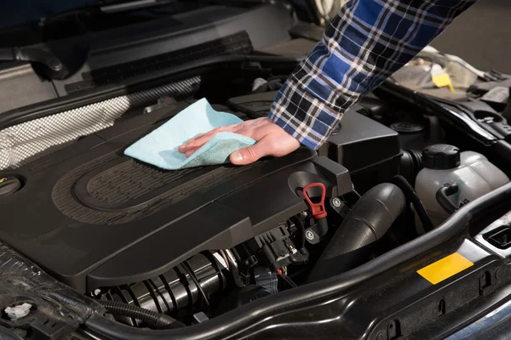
the black rubber hose seen at [359, 230] depth from viewpoint (m) = 1.65
depth to the shirt cuff (m) = 1.78
camera depth of the folded cleaning cloth seen at [186, 131] (m) = 1.85
the cable seen at [140, 314] vs the black cap seen at [441, 156] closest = cable
range the shirt cuff seen at [303, 115] to the black cap seen at [441, 156] (m) = 0.28
the spot at pixel [17, 59] camera depth (m) = 2.02
